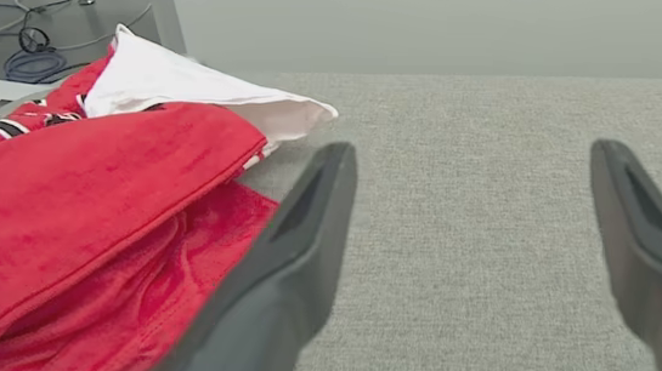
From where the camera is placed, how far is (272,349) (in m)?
0.075

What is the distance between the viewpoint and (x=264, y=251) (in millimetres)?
85

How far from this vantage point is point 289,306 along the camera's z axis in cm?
7.9

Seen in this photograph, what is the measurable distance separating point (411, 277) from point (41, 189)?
0.525 feet

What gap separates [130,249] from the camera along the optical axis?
10.76 inches

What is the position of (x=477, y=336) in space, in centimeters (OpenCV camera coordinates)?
(6.2, 6.4, 25.2)

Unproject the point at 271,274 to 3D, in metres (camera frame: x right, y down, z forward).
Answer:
(-0.007, 0.011, 0.080)

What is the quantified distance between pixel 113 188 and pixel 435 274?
14.5cm

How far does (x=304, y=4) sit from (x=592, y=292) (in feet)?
1.702

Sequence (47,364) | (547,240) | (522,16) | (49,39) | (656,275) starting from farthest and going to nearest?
(49,39) → (522,16) → (547,240) → (47,364) → (656,275)

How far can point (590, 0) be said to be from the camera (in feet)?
1.982

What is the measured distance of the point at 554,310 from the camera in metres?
0.255

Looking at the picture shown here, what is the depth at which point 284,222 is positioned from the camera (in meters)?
0.090

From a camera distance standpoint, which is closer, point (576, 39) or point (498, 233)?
point (498, 233)

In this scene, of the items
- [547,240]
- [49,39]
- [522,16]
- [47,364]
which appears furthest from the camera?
[49,39]

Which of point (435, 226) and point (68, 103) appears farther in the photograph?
point (68, 103)

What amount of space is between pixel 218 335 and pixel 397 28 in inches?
25.33

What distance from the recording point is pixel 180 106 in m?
0.295

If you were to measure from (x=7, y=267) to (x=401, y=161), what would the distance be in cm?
19.4

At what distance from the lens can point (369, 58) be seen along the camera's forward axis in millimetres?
711

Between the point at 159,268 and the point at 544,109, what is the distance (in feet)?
0.836

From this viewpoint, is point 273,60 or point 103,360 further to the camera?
point 273,60

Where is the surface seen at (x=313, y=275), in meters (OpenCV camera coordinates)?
(-0.002, 0.012, 0.084)
